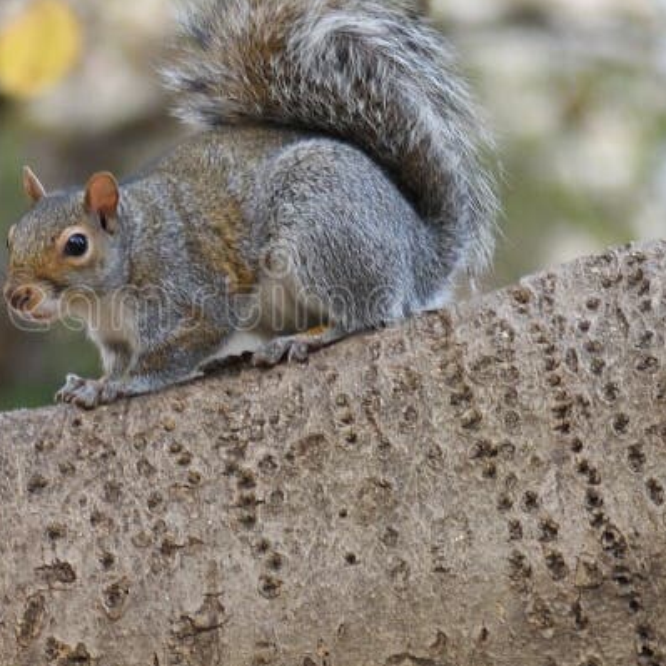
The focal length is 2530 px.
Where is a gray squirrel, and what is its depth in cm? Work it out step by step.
Position in the image: (271, 186)
Opposite edges: (57, 396), (444, 45)
Size in pixels = √((444 - 57)² + (396 - 45)²) = 522 px
True size ≈ 24.6 cm
Distance = focal length × true size / size in pixels = 2530 × 24.6 / 522 = 119.2 cm
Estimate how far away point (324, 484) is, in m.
0.910
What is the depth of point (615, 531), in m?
0.873
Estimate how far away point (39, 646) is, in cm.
89.7
